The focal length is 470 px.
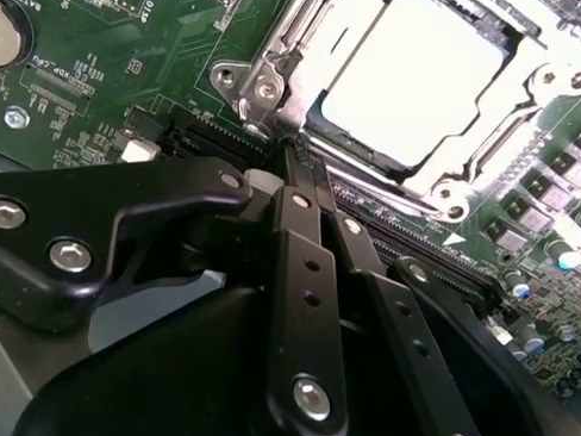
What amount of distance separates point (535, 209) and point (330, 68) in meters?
0.090

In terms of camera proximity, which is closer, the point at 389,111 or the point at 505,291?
the point at 389,111

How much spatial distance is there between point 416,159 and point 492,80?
0.032 metres

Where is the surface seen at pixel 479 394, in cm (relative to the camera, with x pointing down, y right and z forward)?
(3.5, 3.8, 9.8)

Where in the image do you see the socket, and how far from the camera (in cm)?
[277, 66], 13.9 cm

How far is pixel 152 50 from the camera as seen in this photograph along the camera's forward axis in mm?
139

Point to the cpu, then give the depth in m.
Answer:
(416, 79), 0.140 m

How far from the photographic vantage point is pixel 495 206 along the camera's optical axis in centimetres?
17.5

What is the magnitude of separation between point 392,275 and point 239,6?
0.284ft

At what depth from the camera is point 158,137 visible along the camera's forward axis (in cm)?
13.7

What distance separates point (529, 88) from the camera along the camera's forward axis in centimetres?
14.6

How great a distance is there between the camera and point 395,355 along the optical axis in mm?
83

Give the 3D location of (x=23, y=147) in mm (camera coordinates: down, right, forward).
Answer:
(-24, -91, 153)

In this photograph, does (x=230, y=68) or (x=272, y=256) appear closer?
(x=272, y=256)

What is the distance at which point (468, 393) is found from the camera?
99 mm

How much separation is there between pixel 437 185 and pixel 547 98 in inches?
1.64

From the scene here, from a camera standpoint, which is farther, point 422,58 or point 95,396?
point 422,58

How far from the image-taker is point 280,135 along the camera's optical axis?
152 millimetres

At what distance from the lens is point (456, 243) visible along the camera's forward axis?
0.601 ft
